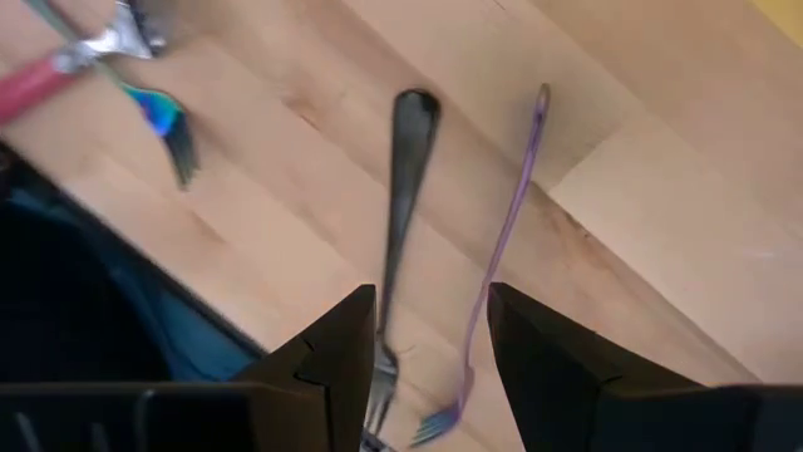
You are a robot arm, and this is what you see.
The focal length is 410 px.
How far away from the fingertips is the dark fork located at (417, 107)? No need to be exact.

Around 8 cm.

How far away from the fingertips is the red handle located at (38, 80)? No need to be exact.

Around 24 cm.

